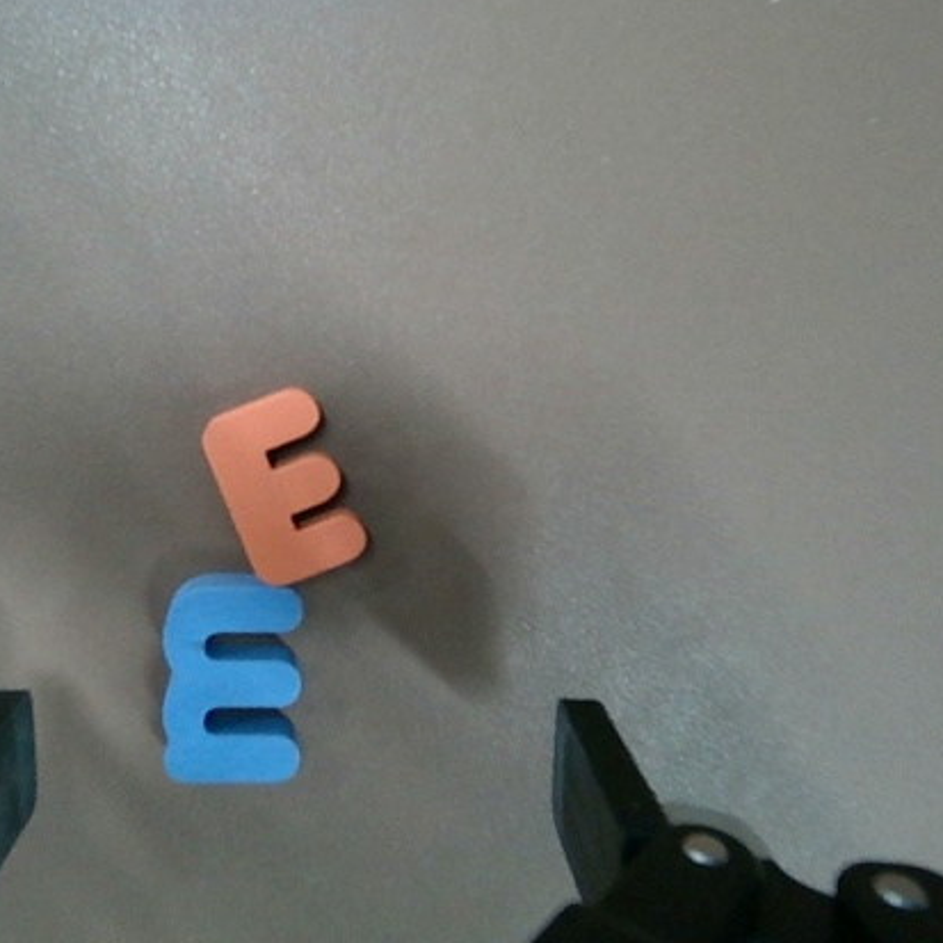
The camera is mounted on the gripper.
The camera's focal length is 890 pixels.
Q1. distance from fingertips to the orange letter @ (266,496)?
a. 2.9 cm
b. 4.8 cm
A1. b

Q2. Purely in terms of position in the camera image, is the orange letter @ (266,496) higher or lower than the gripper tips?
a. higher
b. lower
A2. a

